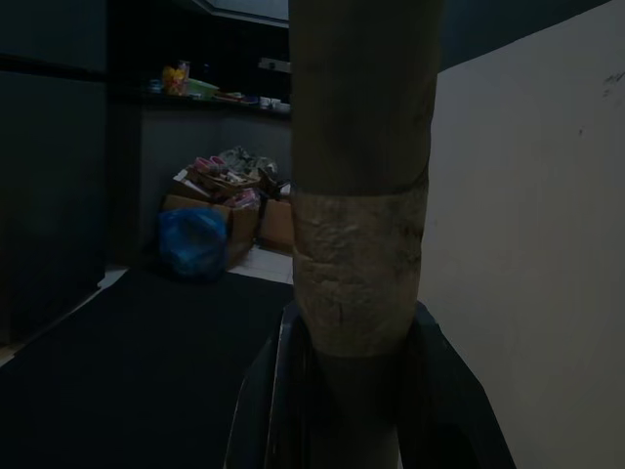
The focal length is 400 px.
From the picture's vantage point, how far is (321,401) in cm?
8.2

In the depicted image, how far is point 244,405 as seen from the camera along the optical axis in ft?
0.23

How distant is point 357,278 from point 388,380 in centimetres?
2.4

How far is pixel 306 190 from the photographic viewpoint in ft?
0.23

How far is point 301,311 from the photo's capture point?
0.264 ft

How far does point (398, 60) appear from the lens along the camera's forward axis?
60 mm

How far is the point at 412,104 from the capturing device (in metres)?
0.06

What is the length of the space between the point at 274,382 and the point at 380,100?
0.05m

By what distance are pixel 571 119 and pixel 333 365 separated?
0.44 m

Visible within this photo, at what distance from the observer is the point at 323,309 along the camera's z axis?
0.245 feet

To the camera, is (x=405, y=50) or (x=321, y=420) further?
(x=321, y=420)

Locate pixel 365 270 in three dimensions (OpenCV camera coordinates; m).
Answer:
(0.009, 0.007, 0.070)

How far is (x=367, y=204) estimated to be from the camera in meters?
0.07

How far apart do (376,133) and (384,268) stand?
0.02 meters

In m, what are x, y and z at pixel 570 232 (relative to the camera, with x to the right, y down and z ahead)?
(0.234, -0.001, 0.362)

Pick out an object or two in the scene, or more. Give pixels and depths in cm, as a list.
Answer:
- grip (360, 196): 6.6 cm
